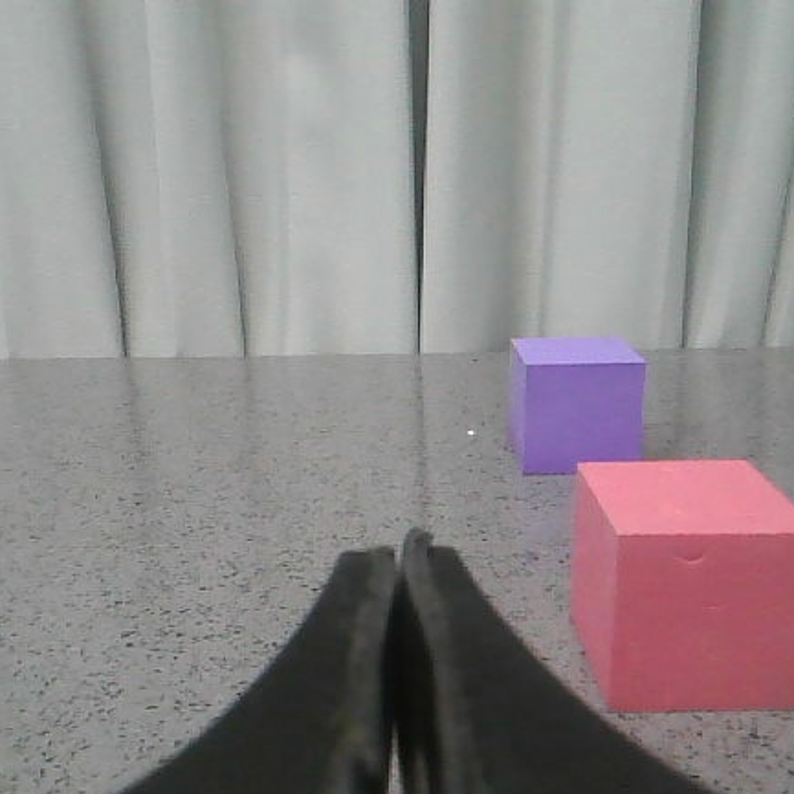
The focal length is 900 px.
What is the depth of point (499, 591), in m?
0.352
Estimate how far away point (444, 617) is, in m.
0.096
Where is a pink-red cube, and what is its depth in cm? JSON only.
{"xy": [694, 551], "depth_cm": 26.3}
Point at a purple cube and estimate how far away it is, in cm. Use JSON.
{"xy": [574, 385], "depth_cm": 45.5}
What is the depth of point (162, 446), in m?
0.530
